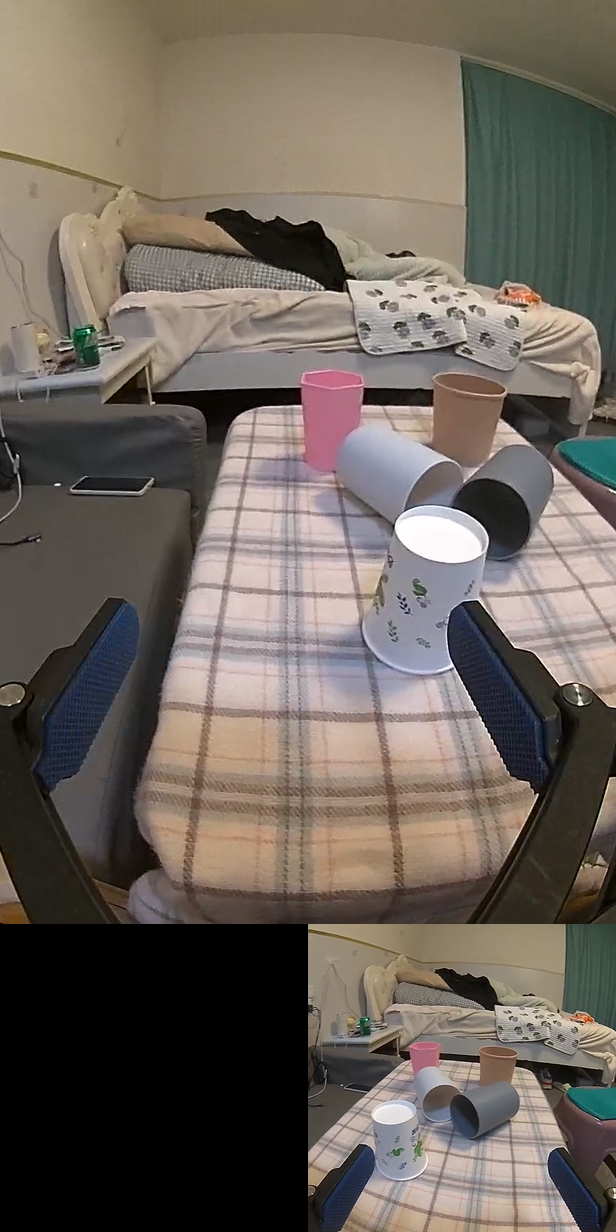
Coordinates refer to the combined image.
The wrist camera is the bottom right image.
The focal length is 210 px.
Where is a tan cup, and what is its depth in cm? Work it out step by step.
Pixel: (497, 1065)
Edges: (480, 1065), (515, 1065)
Apparent size = 515 - 480 = 35 px
Real size ≈ 7.7 cm
Distance from the camera = focal length × real size / apparent size = 210 × 7.7 / 35 = 46.2 cm
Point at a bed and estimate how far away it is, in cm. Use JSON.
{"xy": [451, 1023], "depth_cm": 151.2}
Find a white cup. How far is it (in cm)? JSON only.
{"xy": [436, 1096], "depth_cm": 34.2}
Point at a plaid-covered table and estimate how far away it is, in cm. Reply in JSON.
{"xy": [462, 1198], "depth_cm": 21.6}
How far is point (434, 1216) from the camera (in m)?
0.190
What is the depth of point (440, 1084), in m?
0.330
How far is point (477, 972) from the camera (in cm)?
264.6
